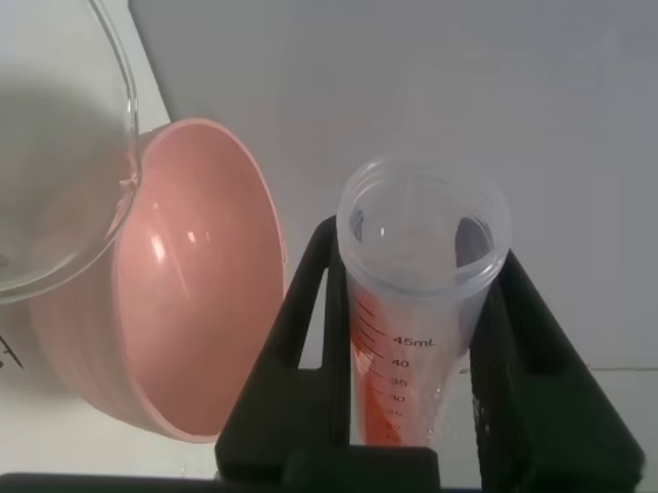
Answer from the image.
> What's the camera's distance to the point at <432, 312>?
9.1 centimeters.
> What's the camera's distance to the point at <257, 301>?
28.3 centimeters.
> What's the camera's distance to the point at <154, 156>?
20.8 centimeters.
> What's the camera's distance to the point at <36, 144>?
21.8 centimeters.
